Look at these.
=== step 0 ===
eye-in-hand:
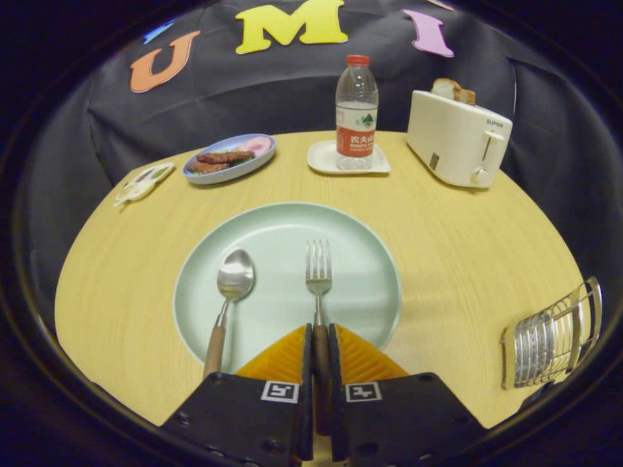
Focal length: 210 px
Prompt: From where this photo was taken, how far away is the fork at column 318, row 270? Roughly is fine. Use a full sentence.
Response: The z-distance from the camera to the fork at column 318, row 270 is 199 millimetres.

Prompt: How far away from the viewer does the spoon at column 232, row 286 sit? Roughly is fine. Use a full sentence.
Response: The spoon at column 232, row 286 appears at a camera distance of 189 millimetres.

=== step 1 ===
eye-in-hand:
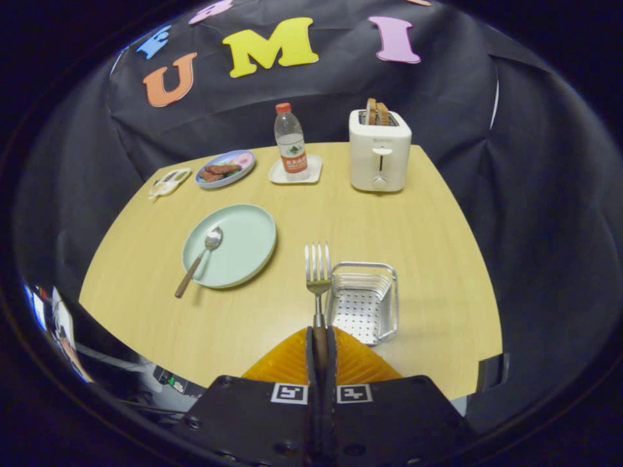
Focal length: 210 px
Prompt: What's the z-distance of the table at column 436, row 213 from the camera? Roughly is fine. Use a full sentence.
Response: The distance between the lens and the table at column 436, row 213 is 392 millimetres.

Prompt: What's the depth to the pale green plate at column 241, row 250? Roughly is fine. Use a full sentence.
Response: The camera's distance to the pale green plate at column 241, row 250 comes out to 389 millimetres.

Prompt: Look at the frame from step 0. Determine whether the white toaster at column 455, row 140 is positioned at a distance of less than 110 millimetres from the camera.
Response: No

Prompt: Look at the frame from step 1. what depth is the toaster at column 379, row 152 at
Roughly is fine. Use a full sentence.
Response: The z-distance from the camera to the toaster at column 379, row 152 is 345 millimetres.

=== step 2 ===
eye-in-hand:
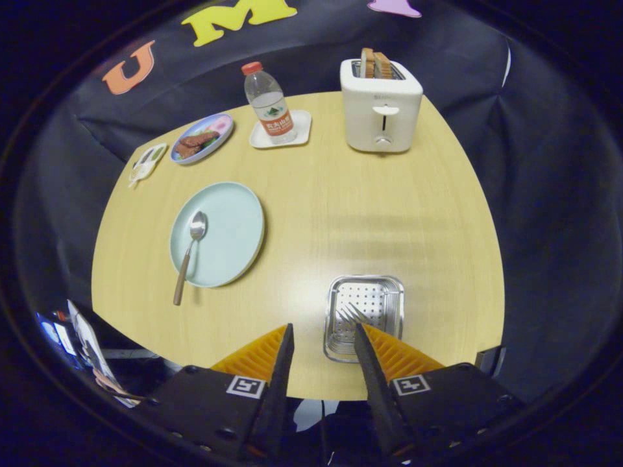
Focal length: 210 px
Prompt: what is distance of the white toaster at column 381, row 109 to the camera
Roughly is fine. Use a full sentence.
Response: Judging by eye, the white toaster at column 381, row 109 is 244 millimetres from the camera.

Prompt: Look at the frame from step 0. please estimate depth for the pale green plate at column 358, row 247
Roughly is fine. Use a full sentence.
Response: Along the camera's viewing axis, the pale green plate at column 358, row 247 is 207 millimetres out.

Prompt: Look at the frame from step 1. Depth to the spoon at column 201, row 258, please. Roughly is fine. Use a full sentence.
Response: The spoon at column 201, row 258 appears at a camera distance of 374 millimetres.

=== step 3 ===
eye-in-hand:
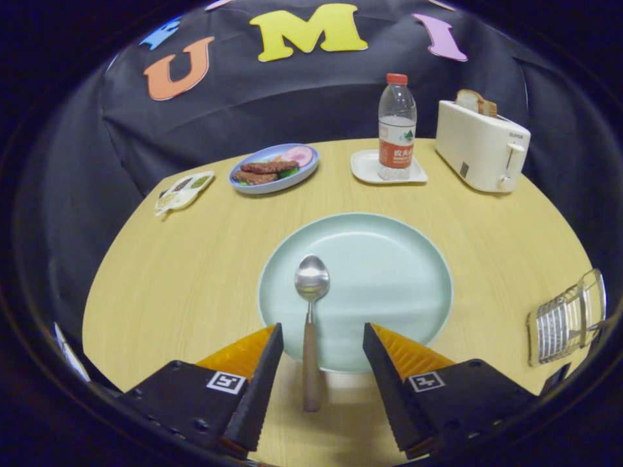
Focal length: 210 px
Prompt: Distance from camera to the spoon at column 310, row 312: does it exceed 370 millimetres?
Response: No

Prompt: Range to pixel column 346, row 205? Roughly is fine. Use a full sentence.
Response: Pixel column 346, row 205 lies at roughly 343 millimetres from the camera.

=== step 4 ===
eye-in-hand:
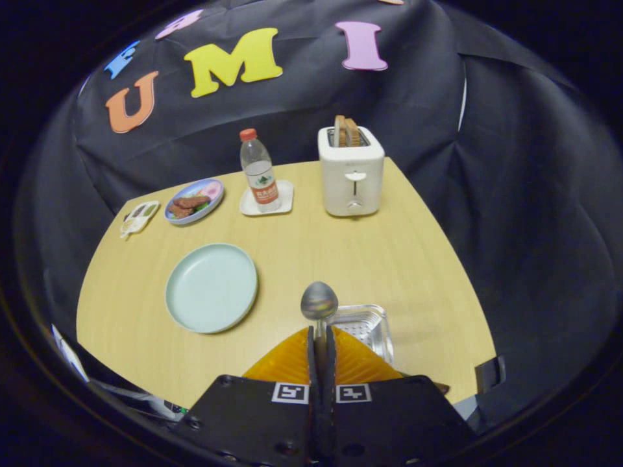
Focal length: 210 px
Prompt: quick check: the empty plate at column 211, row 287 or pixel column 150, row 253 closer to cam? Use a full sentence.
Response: Looking at the empty plate at column 211, row 287 and pixel column 150, row 253, the camera sits closer to the empty plate at column 211, row 287.

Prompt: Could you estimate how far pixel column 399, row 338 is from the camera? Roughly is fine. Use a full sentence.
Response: The estimated depth of pixel column 399, row 338 from the camera is 264 millimetres.

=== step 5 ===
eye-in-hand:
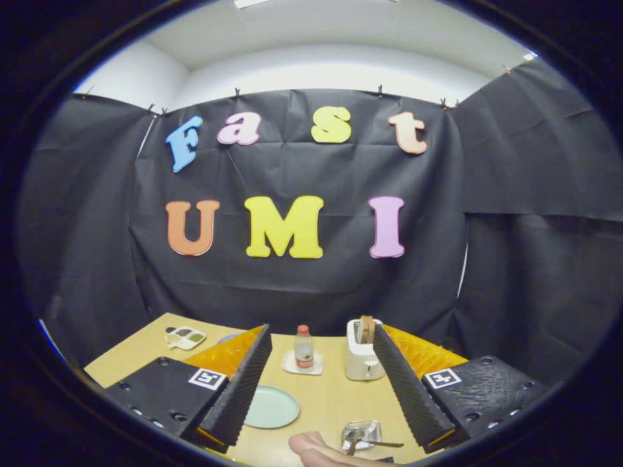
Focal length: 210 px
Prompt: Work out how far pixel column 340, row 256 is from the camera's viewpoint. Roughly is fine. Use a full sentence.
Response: The range from the camera to pixel column 340, row 256 is 897 millimetres.

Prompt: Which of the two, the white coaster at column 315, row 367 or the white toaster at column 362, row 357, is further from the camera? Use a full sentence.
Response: Looking at the white coaster at column 315, row 367 and the white toaster at column 362, row 357, the one further back is the white coaster.

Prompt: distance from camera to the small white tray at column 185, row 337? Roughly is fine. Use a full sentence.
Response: The small white tray at column 185, row 337 appears at a camera distance of 651 millimetres.

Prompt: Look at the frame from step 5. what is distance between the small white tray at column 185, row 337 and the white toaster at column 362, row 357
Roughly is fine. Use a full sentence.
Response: The Euclidean distance from the small white tray at column 185, row 337 to the white toaster at column 362, row 357 measures 713 millimetres.

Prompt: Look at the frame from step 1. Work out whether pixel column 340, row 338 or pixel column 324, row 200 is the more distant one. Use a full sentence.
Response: As for pixel column 340, row 338 and pixel column 324, row 200, the farther away is pixel column 324, row 200.

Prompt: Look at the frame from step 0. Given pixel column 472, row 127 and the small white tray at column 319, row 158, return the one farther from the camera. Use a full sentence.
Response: Ranking pixel column 472, row 127 and the small white tray at column 319, row 158 by depth, the farther comes out as the small white tray at column 319, row 158.

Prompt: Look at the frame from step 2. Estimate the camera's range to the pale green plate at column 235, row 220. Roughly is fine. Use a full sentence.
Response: In camera coordinates, the pale green plate at column 235, row 220 has a depth of 365 millimetres.

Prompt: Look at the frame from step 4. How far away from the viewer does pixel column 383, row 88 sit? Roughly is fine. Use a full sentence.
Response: In camera coordinates, pixel column 383, row 88 has a depth of 532 millimetres.

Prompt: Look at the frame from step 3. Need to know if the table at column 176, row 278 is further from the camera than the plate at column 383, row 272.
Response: Yes

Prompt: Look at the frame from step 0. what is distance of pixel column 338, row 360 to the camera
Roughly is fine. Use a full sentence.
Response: Measured from the camera, pixel column 338, row 360 is 88 millimetres away.

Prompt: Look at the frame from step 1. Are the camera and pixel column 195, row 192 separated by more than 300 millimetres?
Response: Yes

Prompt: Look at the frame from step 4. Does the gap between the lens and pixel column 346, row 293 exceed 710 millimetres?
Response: No

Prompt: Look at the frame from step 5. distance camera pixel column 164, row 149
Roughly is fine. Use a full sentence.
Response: The range from the camera to pixel column 164, row 149 is 910 millimetres.

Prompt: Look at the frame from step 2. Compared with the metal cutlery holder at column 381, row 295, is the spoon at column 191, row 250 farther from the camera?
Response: Yes

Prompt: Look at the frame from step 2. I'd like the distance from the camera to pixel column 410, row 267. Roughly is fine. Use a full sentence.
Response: Seen from the camera, pixel column 410, row 267 lies at a depth of 287 millimetres.

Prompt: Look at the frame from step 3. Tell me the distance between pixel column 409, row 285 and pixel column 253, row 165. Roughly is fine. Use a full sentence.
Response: The 3D distance between pixel column 409, row 285 and pixel column 253, row 165 comes to 406 millimetres.

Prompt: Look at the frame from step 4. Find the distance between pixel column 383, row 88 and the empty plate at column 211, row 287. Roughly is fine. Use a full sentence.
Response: The straight-line distance between pixel column 383, row 88 and the empty plate at column 211, row 287 is 859 millimetres.

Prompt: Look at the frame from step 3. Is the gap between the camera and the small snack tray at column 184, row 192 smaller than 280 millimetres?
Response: No

